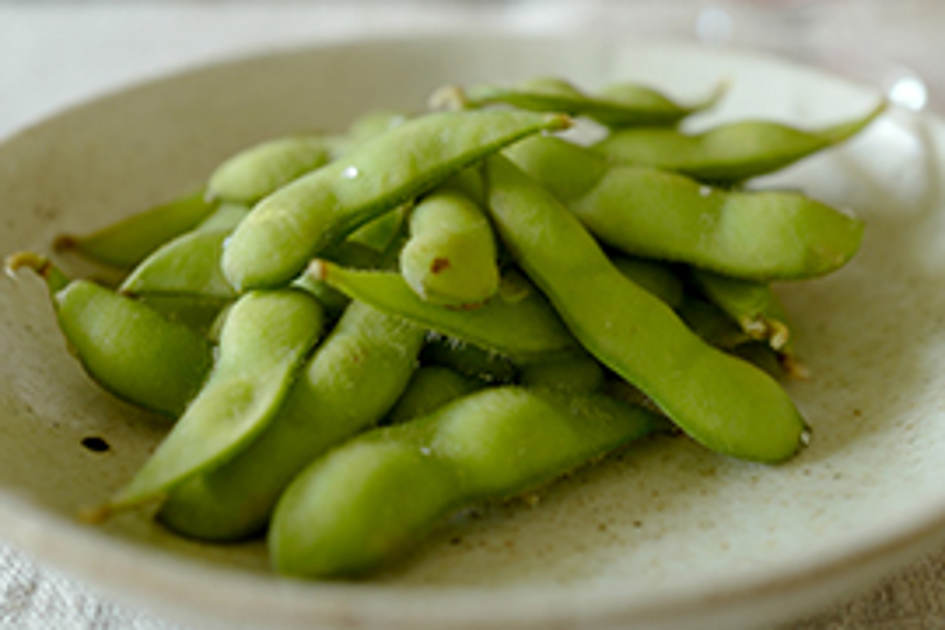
**Is the green soybean pod at (439, 474) small enough across to fit a 3 cm opening?**
yep

**please estimate depth for the pile of edamame pods**
29 cm

